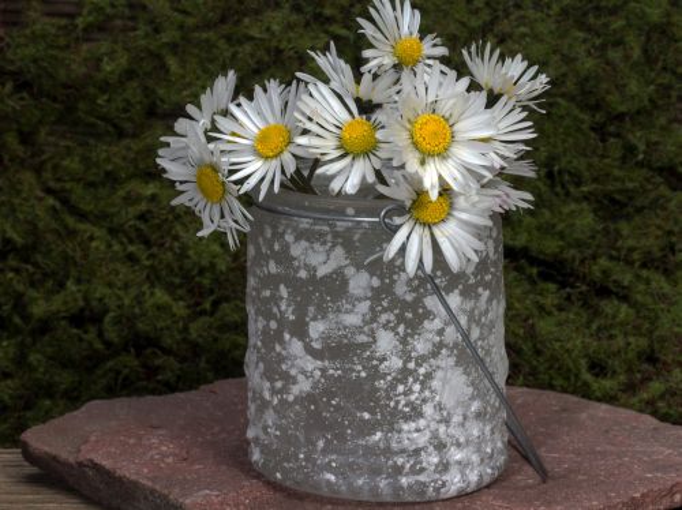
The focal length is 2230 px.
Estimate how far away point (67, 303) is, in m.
0.576
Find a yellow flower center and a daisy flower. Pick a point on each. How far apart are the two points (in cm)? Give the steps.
Yellow flower center: at (431, 134), depth ≈ 43.0 cm
Daisy flower: at (442, 130), depth ≈ 43.1 cm
Gap across the image ≈ 0.2 cm
Depth gap = 43.1 - 43.0 = 0.1 cm
Straight-line distance = √(gap across the image² + depth gap²) = √(0.2² + 0.1²) = 0.2 cm
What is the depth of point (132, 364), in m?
0.579
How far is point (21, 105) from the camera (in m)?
0.576
